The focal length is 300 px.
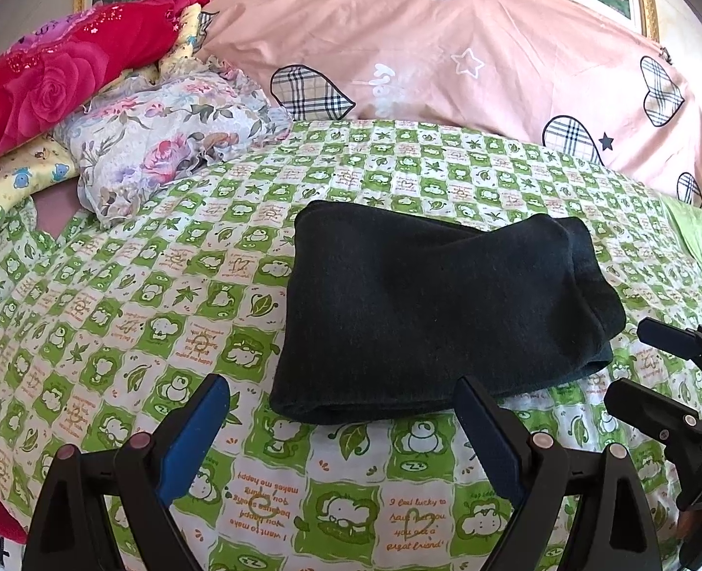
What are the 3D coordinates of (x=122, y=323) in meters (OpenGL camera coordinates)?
(-0.200, -0.032, -0.208)

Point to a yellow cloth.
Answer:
[14,180]

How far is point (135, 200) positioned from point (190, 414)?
414 mm

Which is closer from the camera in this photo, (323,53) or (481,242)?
(481,242)

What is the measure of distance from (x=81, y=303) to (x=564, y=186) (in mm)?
704

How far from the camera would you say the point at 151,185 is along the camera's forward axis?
369 millimetres

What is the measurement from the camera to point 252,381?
0.596 ft

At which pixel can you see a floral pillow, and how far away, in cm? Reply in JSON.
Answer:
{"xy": [166, 135], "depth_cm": 37.4}

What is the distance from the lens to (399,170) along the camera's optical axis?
0.41 meters

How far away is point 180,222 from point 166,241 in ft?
0.12

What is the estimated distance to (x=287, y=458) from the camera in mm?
144

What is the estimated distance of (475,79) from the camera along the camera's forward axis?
426 mm

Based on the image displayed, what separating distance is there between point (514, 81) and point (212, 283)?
0.60 metres

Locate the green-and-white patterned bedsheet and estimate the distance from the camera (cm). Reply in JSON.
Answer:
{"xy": [152, 307], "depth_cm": 22.6}

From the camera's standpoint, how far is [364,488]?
133mm

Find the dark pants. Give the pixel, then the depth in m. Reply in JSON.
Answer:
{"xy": [435, 307], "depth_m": 0.163}

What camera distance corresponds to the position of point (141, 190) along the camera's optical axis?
35.4cm

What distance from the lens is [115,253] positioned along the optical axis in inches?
11.05

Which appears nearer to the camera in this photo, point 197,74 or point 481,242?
point 481,242

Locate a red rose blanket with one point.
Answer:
[54,77]

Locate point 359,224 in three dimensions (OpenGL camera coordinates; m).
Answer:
(0.006, 0.041, -0.201)

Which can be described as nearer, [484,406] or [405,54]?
[484,406]
